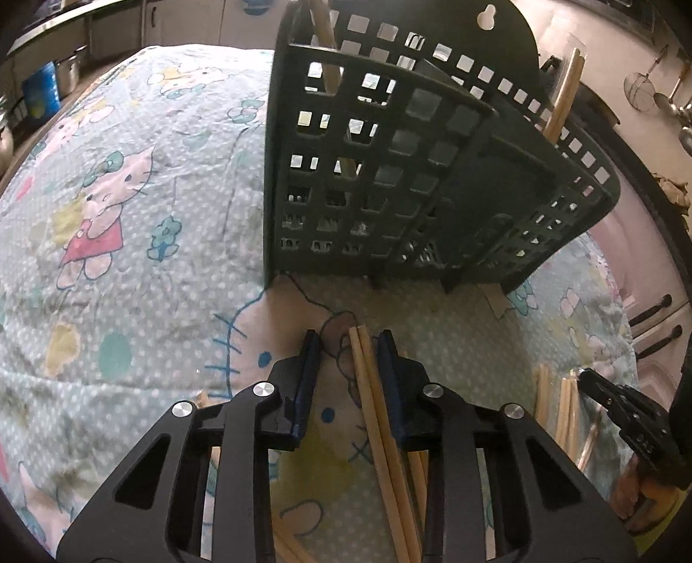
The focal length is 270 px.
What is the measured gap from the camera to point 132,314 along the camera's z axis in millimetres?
100

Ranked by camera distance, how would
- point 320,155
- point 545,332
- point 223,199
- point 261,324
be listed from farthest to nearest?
1. point 545,332
2. point 223,199
3. point 261,324
4. point 320,155

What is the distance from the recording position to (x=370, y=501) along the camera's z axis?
91 mm

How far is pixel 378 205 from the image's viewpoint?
0.10 meters

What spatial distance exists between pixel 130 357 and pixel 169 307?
0.03 m

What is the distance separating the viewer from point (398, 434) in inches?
2.68

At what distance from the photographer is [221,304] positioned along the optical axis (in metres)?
0.12

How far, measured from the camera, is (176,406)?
0.216 feet

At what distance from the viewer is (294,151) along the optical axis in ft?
0.24

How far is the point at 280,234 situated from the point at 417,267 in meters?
0.08

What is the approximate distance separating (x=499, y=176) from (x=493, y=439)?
0.300 feet

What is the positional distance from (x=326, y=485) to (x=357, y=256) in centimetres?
10.7

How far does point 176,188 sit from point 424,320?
17.2 centimetres

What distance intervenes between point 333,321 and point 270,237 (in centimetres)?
5.1

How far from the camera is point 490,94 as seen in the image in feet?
0.37

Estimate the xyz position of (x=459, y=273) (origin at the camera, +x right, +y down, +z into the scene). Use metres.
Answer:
(0.068, -0.005, 0.153)

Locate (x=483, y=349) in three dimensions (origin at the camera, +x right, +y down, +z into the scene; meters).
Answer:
(0.083, 0.042, 0.146)

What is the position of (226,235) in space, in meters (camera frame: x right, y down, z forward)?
(-0.065, -0.025, 0.136)

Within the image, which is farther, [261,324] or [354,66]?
[261,324]

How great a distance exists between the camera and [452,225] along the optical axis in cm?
11.5

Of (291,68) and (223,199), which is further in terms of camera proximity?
(223,199)

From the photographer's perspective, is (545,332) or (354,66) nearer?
(354,66)

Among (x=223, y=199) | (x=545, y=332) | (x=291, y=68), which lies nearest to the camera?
(x=291, y=68)
